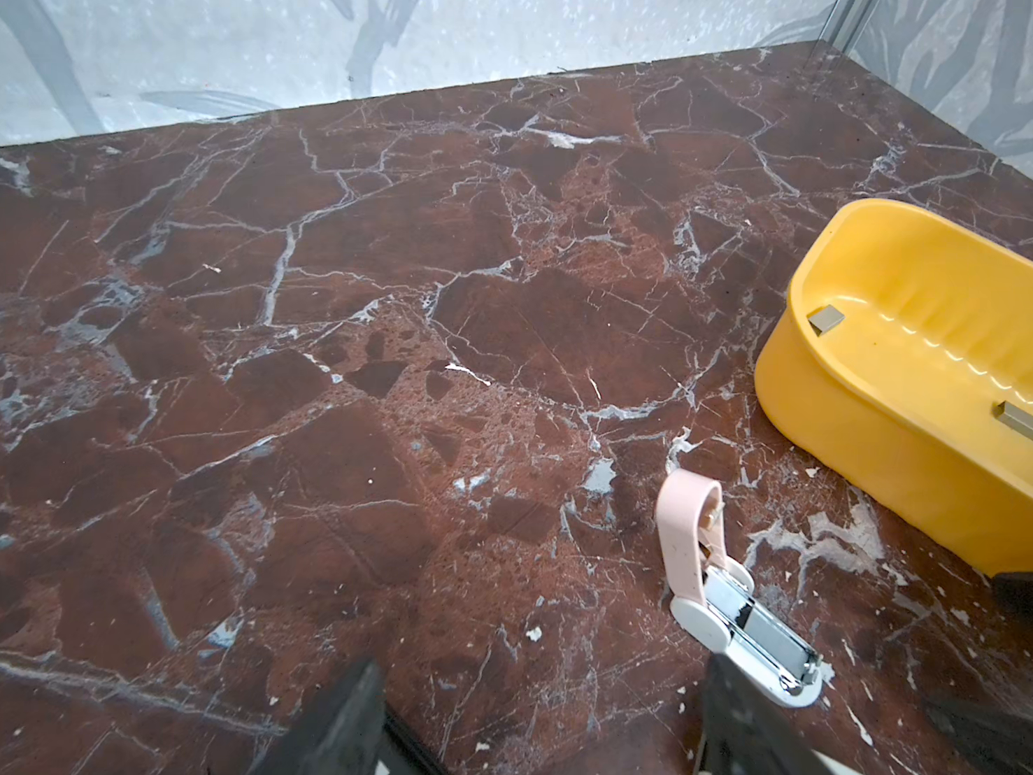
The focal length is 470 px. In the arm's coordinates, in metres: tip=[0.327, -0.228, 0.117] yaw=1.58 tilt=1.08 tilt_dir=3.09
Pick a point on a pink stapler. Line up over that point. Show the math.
Pink stapler: at (736, 606)
Where the gripper would land: (505, 726)
Offset right in the image ≈ 0.094 m
Offset up in the image ≈ 0.038 m
Image right, in the arm's axes = (cos(yaw), sin(yaw)) = (cos(1.58), sin(1.58)) = (-0.009, 1.000)
Image up, in the arm's axes = (-sin(yaw), cos(yaw)) = (-1.000, -0.009)
Move = offset right × image right + offset up × image up = 0.094 × (-0.009, 1.000) + 0.038 × (-1.000, -0.009) = (-0.039, 0.094) m
Target = tip + move = (0.327, -0.228) + (-0.039, 0.094) = (0.288, -0.134) m
Length of the move = √((-0.039)² + 0.094²) = 0.102 m
Lined up to begin with (within 0.02 m)? 0.102 ≥ 0.02, so no
